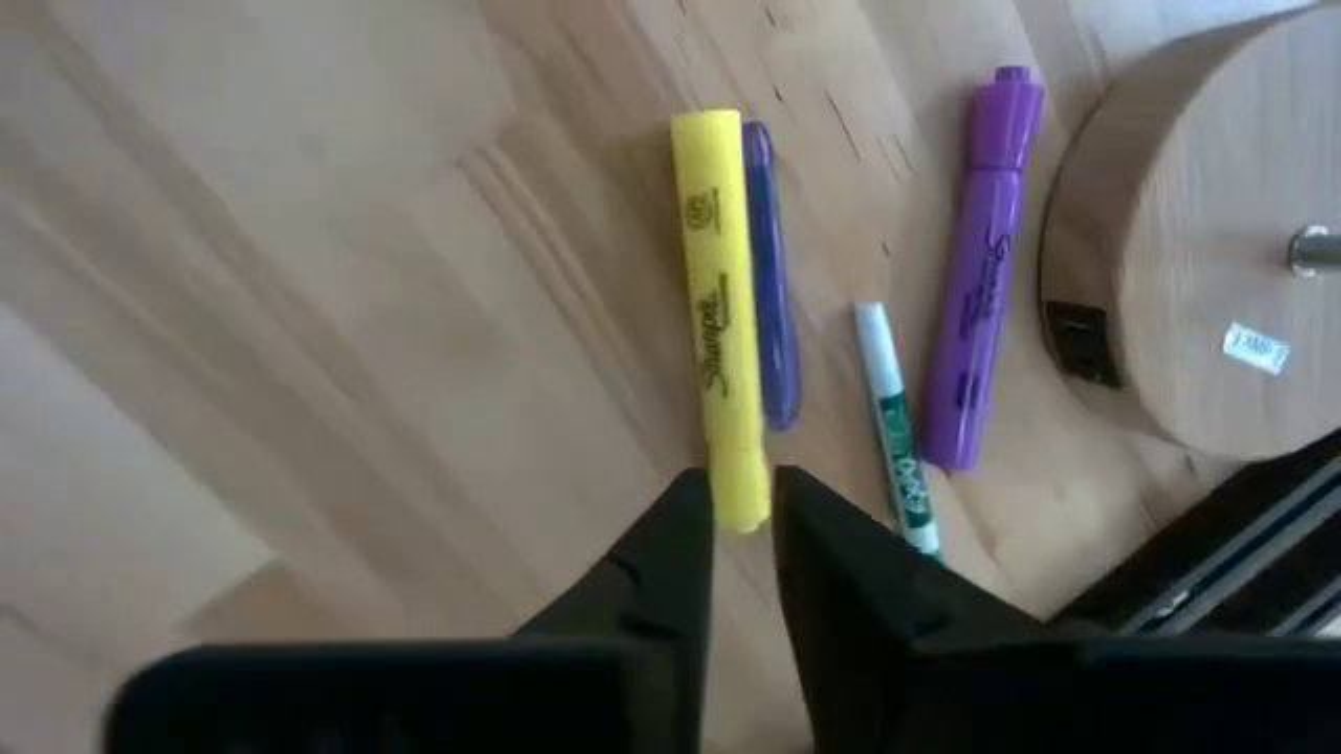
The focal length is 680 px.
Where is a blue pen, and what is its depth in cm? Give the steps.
Pixel: (770, 273)
Endpoints: (760, 121), (786, 428)
Span in the image = √((786 - 760)² + (428 - 121)²) = 308 px
True span ≈ 9.1 cm
Depth = focal length × true span / span in the image = 680 × 9.1 / 308 = 20.1 cm
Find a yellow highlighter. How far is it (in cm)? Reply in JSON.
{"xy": [713, 315], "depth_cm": 18.9}
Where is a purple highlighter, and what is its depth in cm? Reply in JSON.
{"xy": [981, 273], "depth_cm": 20.7}
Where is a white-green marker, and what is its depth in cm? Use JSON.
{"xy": [897, 430], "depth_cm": 22.0}
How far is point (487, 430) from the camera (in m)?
0.193
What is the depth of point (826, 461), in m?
0.225
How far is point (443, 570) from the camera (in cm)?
20.0
